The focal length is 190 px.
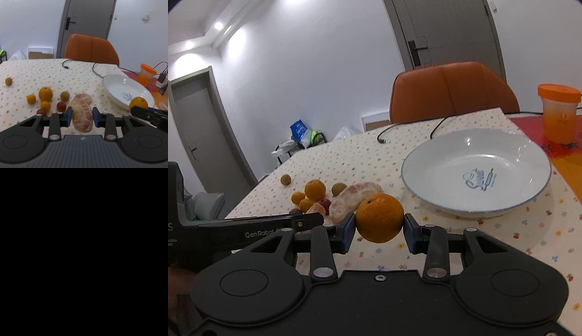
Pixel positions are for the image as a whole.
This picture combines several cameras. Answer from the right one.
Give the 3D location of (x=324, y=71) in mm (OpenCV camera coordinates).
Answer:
(-546, -976, 1657)

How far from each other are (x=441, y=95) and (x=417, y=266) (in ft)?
2.00

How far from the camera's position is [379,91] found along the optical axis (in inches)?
65.36

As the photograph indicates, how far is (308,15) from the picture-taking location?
1.35 meters

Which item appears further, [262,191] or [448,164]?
[262,191]

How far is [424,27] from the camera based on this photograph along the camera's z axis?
126.2 cm

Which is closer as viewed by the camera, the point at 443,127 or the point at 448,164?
the point at 448,164

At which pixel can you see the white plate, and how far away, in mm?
(475, 204), 208 mm

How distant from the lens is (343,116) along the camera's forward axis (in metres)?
1.87

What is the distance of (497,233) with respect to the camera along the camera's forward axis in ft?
0.55

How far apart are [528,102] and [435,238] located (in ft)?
4.91

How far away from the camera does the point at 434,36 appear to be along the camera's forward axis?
4.223ft

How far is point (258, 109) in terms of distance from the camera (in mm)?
2049

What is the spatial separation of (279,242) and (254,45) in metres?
2.62

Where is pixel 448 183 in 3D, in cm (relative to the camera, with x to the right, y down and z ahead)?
(9.5, 1.8, 25.9)

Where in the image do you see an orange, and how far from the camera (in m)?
(379, 217), 0.126 m

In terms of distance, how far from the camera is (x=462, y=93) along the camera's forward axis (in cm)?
61.5

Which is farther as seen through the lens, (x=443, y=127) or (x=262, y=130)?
(x=262, y=130)

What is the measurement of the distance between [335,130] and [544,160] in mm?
1954
